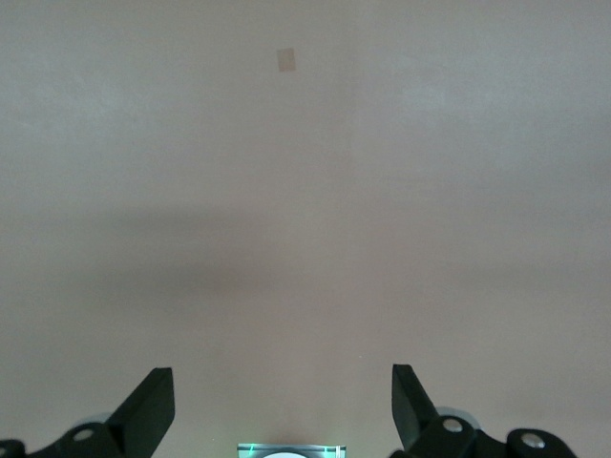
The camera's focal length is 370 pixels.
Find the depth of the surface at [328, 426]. 657 millimetres
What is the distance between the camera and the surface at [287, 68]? 511 millimetres
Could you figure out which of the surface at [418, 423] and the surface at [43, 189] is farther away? The surface at [43, 189]
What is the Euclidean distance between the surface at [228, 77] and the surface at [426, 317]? 474 millimetres
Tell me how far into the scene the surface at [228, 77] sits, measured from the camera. 516 millimetres
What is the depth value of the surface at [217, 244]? 576 millimetres
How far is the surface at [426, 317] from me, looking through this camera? 600 millimetres
